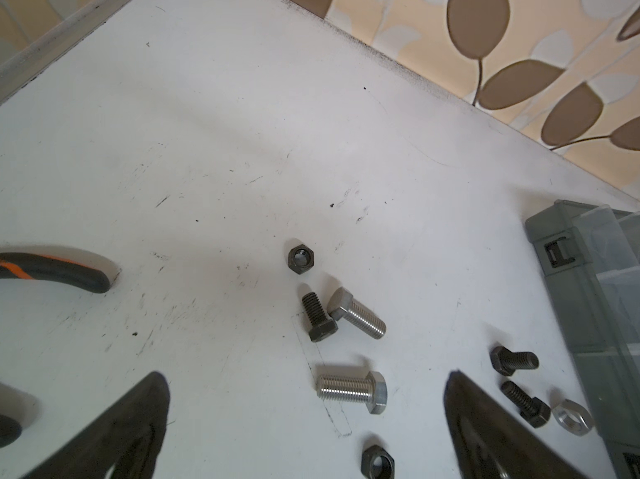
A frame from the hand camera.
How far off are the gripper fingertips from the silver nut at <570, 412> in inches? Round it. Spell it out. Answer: Twelve inches
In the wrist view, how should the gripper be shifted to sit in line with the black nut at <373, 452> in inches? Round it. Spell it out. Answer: Two inches to the right; five inches down
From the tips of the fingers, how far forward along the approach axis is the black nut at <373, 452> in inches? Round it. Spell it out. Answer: Two inches
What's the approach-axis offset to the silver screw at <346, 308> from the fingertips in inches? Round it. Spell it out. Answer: Four inches
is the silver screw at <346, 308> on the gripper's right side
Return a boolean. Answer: True
